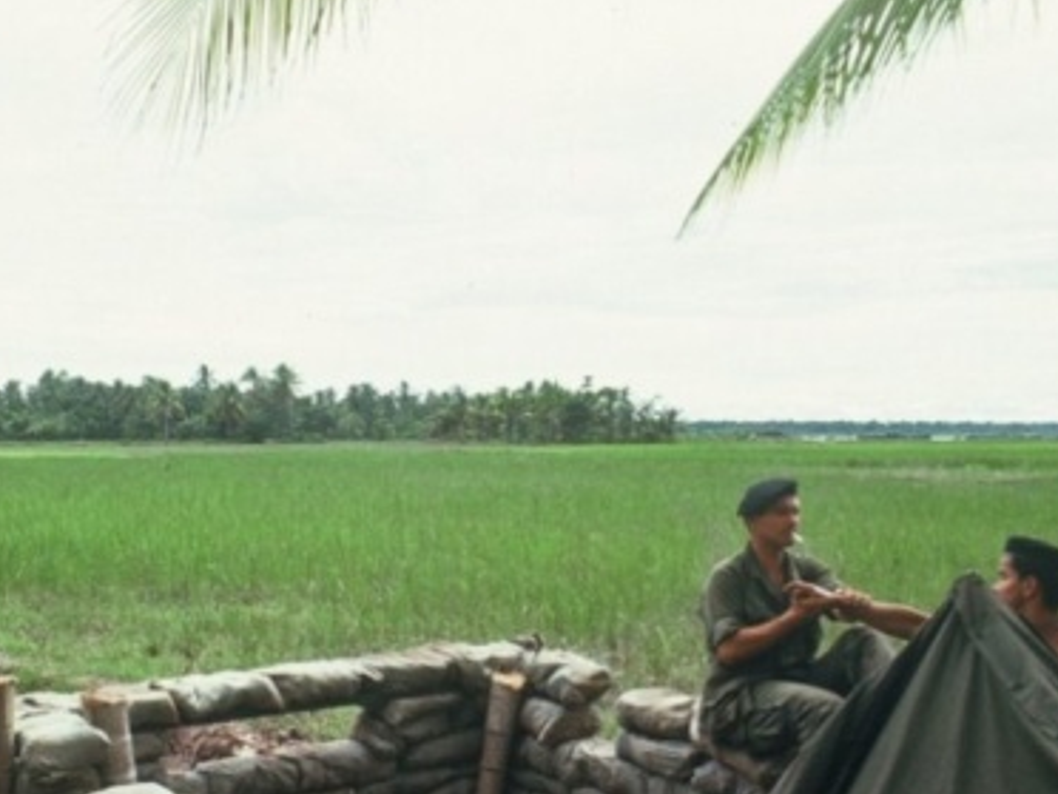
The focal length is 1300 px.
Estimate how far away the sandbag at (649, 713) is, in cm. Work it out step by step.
Opposite edges: (614, 705), (693, 716)
Physical span ≈ 32.3 cm
Span in pixels = sqrt((693 - 614)^2 + (716 - 705)^2) = 80 px
Depth = focal length * physical span / span in pixels = 1300 * 32.3 / 80 = 524.9 cm
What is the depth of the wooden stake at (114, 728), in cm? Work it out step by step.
Opposite edges: (100, 687), (132, 782)
Physical span ≈ 38.3 cm
Span in pixels = sqrt((132 - 100)^2 + (782 - 687)^2) = 100 px
Depth = focal length * physical span / span in pixels = 1300 * 38.3 / 100 = 497.9 cm
